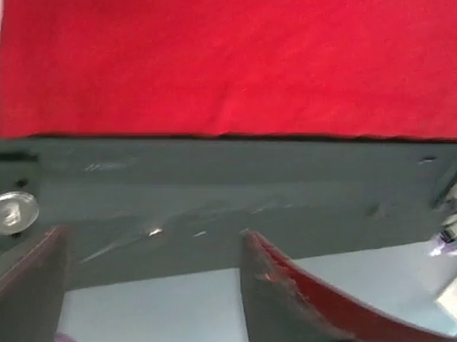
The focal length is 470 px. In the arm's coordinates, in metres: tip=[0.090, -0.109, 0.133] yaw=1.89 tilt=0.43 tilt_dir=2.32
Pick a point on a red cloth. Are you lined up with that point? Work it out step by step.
Red cloth: pixel (209, 17)
Going straight down, the gripper lands at: (68, 74)
Offset right in the picture ≈ 0.078 m
Offset up in the picture ≈ 0.019 m
Picture right, in the arm's axes = (cos(yaw), sin(yaw)) = (cos(1.89), sin(1.89)) = (-0.314, 0.949)
Picture up, in the arm's axes = (-sin(yaw), cos(yaw)) = (-0.949, -0.314)
Move = offset right · picture right + offset up · picture up = 0.078 · (-0.314, 0.949) + 0.019 · (-0.949, -0.314) = (-0.043, 0.068) m
Goal = tip + move = (0.090, -0.109) + (-0.043, 0.068) = (0.047, -0.041) m
Distance to move = √((-0.043)² + 0.068²) = 0.080 m
Lined up (within 0.02 m)? 0.080 ≥ 0.02, so no
